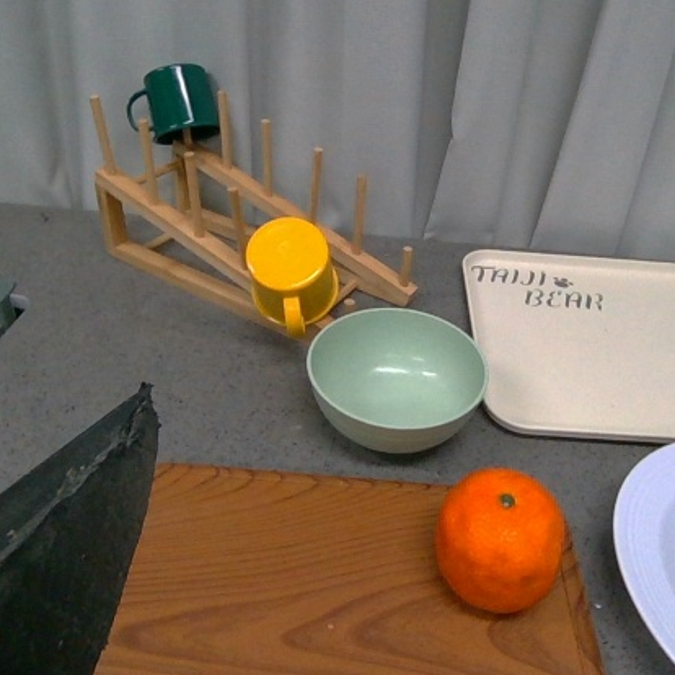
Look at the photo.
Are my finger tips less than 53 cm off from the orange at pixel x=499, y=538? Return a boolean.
true

